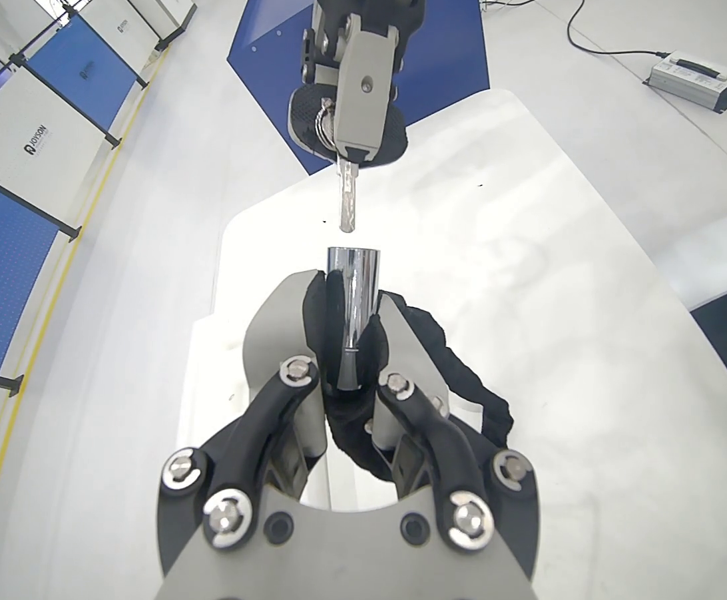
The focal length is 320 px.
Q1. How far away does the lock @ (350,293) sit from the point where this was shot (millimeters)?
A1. 108 millimeters

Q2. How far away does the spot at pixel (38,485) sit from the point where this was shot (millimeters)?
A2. 1473 millimeters

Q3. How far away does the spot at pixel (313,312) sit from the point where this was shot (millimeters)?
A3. 106 millimeters

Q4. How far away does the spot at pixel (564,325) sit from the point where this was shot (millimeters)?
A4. 330 millimeters

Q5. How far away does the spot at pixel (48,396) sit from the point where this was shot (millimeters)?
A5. 1807 millimeters

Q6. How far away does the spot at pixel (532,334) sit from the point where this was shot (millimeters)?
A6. 339 millimeters

